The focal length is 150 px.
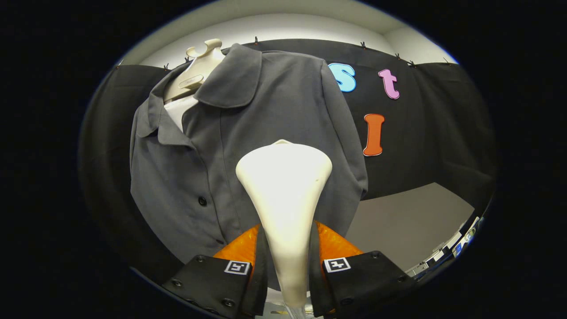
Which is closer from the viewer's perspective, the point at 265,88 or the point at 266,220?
the point at 266,220

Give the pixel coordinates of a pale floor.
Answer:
(407, 221)

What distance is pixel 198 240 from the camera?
8.41 inches

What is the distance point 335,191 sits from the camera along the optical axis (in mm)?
186

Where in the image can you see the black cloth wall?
(442,133)

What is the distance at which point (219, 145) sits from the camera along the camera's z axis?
0.170 m

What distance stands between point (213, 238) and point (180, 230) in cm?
7.8

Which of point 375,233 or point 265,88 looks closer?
point 265,88

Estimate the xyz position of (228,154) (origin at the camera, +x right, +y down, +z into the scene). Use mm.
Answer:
(-75, -16, 175)

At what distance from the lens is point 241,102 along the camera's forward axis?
156 millimetres

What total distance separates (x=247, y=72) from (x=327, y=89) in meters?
0.110

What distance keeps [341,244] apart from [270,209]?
0.068m

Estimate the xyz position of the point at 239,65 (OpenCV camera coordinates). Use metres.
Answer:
(-0.061, -0.146, 0.135)

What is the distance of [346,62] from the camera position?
69.0 cm

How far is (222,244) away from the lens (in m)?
0.219

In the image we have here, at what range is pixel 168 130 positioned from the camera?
138mm

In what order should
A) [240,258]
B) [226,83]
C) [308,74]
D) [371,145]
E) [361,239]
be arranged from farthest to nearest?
[371,145], [361,239], [308,74], [226,83], [240,258]

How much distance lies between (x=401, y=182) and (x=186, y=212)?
143.2 cm

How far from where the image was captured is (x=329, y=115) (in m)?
0.177
